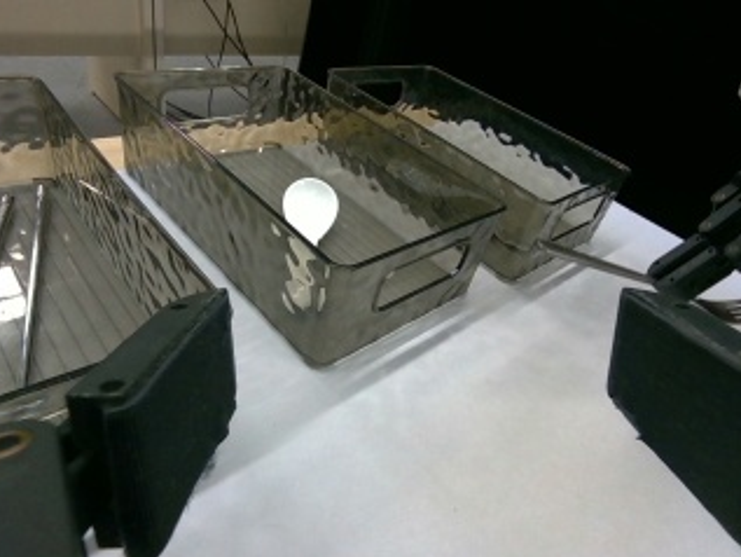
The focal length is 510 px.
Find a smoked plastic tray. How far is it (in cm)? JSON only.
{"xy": [239, 129], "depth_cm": 46.3}
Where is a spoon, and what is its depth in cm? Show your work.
Position in the image: (309, 195)
Edge pixels: (288, 187), (332, 223)
Span in the image = √((332 − 288)² + (223 − 187)²) = 57 px
Actual span ≈ 4.6 cm
Depth = focal length × actual span / span in the image = 510 × 4.6 / 57 = 41.2 cm
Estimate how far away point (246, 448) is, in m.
0.24
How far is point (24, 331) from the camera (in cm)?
26.2
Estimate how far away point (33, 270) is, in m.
0.29
